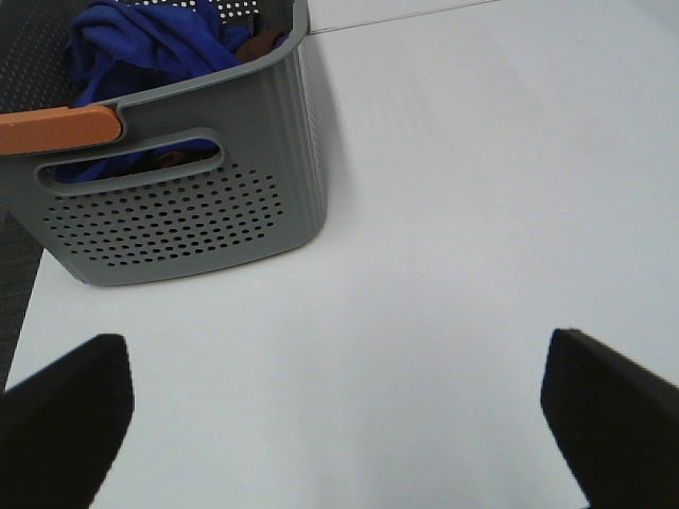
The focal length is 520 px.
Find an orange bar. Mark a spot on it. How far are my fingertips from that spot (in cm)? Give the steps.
Where the fingertips would meet: at (337, 369), depth ~ 12.1 cm
Orange bar: at (58, 129), depth ~ 30.7 cm
Forward = object depth - fingertip depth = 30.7 - 12.1 = 18.6 cm
Right of the fingertips ~ -16.2 cm
Down from the fingertips ~ -9.1 cm
Total distance = sqrt(forward**2 + right**2 + down**2) = sqrt(18.6**2 + (-16.2)**2 + (-9.1)**2) = 26.3 cm
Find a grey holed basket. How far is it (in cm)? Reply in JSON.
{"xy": [180, 212], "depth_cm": 38.8}
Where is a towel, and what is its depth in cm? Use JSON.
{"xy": [149, 44], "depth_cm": 52.3}
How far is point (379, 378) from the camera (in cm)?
38.2
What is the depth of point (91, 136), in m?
0.311
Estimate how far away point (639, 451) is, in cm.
8.9
